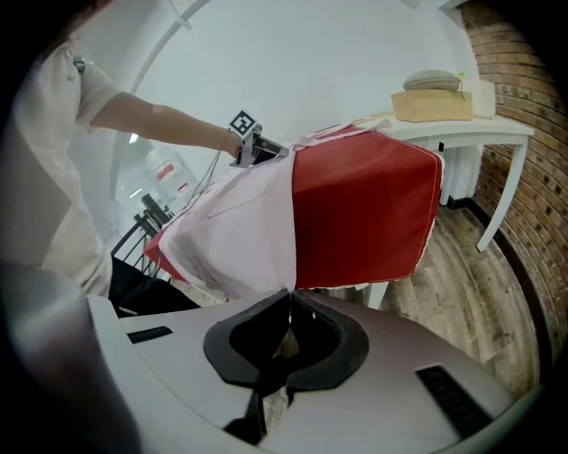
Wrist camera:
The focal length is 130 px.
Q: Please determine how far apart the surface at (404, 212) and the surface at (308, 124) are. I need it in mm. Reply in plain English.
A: Taking depth into account, the surface at (404, 212) and the surface at (308, 124) are 826mm apart.
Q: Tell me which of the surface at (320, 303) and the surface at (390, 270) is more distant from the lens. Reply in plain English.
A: Of the surface at (320, 303) and the surface at (390, 270), the more distant from the viewpoint is the surface at (390, 270).
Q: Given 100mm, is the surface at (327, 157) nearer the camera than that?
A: nope
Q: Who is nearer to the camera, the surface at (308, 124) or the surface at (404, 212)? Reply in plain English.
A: Of the surface at (308, 124) and the surface at (404, 212), the one in front from the camera's view is the surface at (404, 212).
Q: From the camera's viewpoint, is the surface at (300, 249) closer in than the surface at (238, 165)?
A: yep
